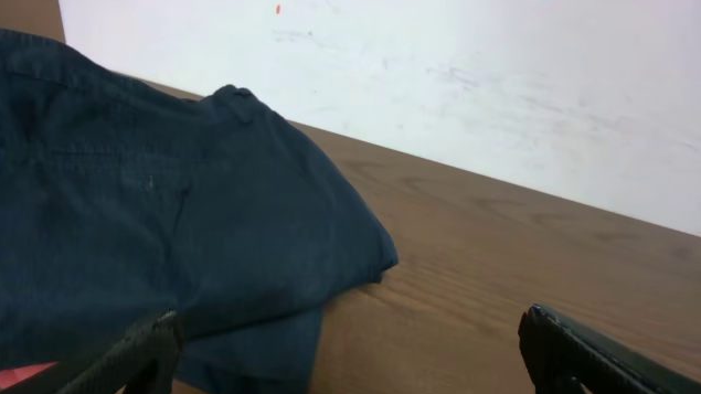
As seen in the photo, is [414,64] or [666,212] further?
[666,212]

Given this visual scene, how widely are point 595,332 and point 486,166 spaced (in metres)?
0.56

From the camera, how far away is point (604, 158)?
569 mm

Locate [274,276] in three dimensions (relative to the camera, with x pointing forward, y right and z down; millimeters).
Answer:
(260, -55, 58)

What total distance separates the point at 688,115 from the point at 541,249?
1.041ft

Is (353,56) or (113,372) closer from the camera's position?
(113,372)

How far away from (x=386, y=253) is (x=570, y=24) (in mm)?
434

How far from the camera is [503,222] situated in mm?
500

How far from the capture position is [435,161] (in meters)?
0.61

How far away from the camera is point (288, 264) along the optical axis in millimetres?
269

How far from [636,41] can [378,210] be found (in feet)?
1.41

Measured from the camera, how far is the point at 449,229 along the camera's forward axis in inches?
17.82

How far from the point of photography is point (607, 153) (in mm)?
566

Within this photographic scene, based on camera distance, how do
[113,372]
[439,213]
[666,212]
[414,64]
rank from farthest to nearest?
[666,212] > [414,64] > [439,213] > [113,372]

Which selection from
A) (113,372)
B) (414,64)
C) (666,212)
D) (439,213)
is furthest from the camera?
(666,212)

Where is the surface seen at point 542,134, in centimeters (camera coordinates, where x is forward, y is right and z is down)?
(56.4, 30.4, -10.0)

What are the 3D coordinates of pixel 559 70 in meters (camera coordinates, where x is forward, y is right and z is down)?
(0.516, 0.303, -0.185)

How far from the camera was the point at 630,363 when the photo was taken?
0.203ft

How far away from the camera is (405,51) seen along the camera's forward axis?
20.96 inches

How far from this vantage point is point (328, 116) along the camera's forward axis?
59.9cm

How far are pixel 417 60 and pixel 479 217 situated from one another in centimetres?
25.0

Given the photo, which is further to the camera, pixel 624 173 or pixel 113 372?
pixel 624 173
